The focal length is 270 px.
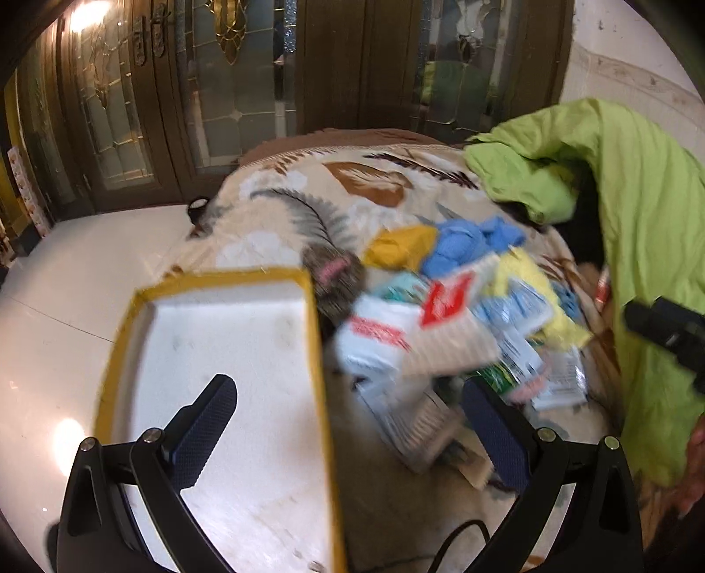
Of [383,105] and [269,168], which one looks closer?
[269,168]

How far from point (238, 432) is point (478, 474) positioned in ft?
0.61

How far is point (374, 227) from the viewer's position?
330 millimetres

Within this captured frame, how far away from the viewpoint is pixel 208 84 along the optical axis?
70.9cm

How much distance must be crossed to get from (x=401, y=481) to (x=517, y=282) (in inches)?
8.43

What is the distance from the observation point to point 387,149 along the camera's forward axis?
0.49 m

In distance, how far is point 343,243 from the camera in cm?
31.0

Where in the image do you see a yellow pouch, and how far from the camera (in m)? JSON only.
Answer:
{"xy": [401, 249], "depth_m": 0.254}

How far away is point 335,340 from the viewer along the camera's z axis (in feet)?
0.74

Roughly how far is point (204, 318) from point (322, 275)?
0.407ft

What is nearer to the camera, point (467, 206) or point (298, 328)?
point (298, 328)

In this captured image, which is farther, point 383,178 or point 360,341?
point 383,178

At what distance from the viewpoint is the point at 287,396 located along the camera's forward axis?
0.20 m

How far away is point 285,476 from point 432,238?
252 mm

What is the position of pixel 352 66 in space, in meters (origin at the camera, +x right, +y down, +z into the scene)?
(0.007, -0.781, 0.669)

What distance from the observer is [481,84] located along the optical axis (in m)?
0.66

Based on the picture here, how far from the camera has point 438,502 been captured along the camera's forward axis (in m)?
0.15

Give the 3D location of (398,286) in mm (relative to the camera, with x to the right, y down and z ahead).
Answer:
(45, -11, 252)
